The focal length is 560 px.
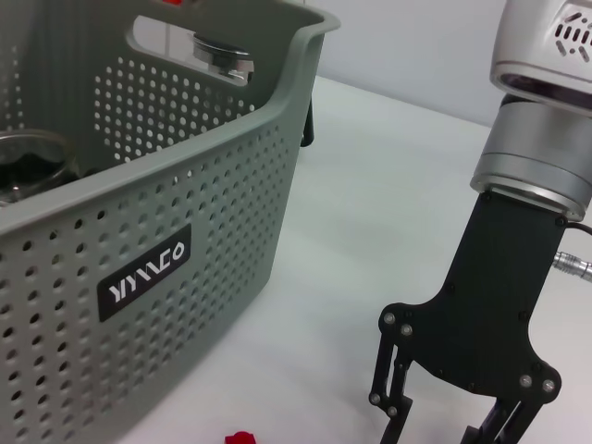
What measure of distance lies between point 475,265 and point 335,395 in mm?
128

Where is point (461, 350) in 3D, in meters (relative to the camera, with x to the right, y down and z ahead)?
(0.078, 0.057, 0.260)

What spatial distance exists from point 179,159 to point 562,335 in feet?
1.104

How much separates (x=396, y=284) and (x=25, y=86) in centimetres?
32.7

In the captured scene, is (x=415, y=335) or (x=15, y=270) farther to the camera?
(x=415, y=335)

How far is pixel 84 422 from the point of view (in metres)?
0.246

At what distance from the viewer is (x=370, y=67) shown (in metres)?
0.902

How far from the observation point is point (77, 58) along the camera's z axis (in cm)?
44.4

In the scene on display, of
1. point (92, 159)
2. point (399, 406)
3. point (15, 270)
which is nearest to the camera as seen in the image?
point (15, 270)

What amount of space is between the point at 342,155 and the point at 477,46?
317mm

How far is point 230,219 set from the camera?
30.0 cm

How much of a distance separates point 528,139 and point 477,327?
0.288ft

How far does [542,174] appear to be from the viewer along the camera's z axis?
9.80 inches

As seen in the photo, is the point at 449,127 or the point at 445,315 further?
the point at 449,127

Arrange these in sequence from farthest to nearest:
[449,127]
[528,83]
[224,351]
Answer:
[449,127] > [224,351] > [528,83]

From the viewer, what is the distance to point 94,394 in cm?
24.5

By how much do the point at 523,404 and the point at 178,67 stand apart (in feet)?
1.048

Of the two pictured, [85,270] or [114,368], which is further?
[114,368]

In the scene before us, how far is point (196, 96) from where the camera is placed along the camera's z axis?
0.423 meters

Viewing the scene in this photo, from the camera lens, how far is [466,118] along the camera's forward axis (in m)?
0.866

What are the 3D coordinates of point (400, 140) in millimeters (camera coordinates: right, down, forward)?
(145, -112, 736)

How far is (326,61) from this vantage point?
93.3cm

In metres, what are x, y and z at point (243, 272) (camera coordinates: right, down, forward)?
(-0.028, 0.028, 0.342)
